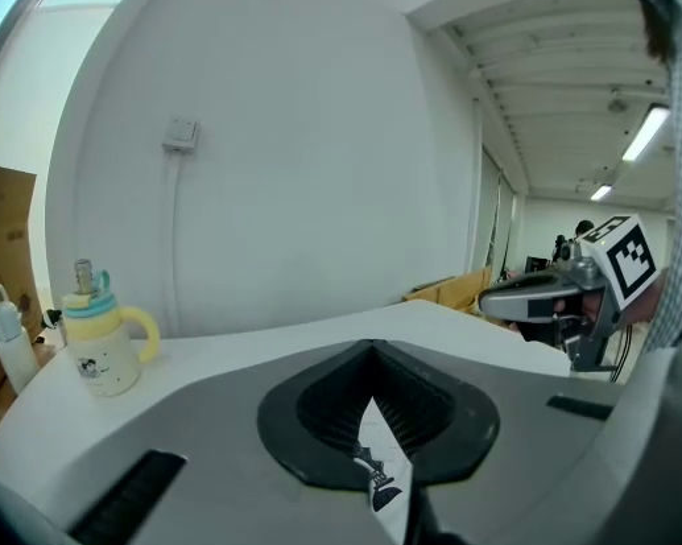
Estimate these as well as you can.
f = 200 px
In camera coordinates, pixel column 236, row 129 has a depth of 448 mm.
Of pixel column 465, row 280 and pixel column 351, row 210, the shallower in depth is pixel column 351, row 210.
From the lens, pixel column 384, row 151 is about 759 mm away.
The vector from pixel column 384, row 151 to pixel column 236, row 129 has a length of 598 mm.
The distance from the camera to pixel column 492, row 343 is 469 mm.
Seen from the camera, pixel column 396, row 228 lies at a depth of 918 mm.
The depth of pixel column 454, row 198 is 1257 mm.
